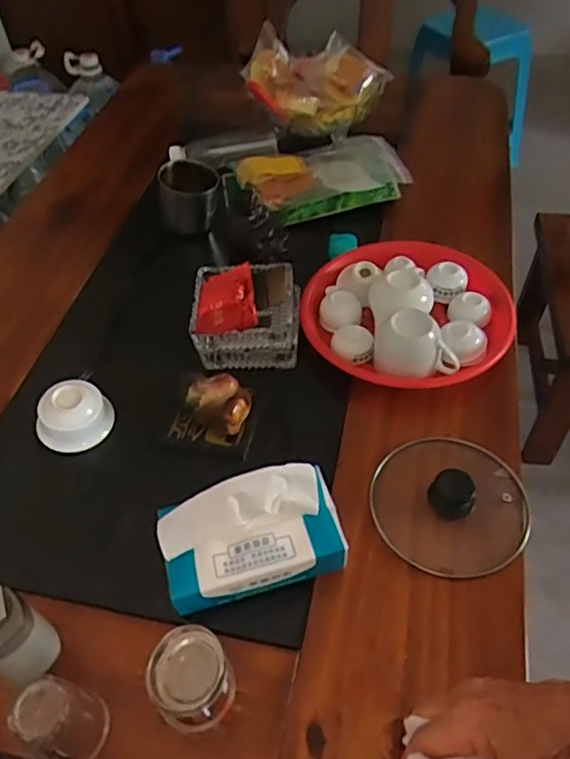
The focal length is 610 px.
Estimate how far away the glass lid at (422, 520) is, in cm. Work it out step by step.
Endpoints: (369, 506), (529, 507)
True size ≈ 15.5 cm
Size in pixels = √((529 - 369)² + (507 - 506)²) = 160 px
Distance from the camera = focal length × true size / size in pixels = 610 × 15.5 / 160 = 59.1 cm
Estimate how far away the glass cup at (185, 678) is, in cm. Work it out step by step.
Endpoints: (190, 625), (190, 732)
True size ≈ 8.5 cm
Size in pixels = 732 - 625 = 107 px
Distance from the camera = focal length × true size / size in pixels = 610 × 8.5 / 107 = 48.5 cm
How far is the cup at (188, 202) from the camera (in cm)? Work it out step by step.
Endpoints: (187, 159), (187, 235)
True size ≈ 11.4 cm
Size in pixels = 235 - 159 = 76 px
Distance from the camera = focal length × true size / size in pixels = 610 × 11.4 / 76 = 91.5 cm
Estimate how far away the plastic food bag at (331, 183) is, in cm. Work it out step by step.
Endpoints: (258, 197), (402, 162)
True size ≈ 23.8 cm
Size in pixels = √((402 - 258)² + (197 - 162)²) = 148 px
Distance from the camera = focal length × true size / size in pixels = 610 × 23.8 / 148 = 98.1 cm
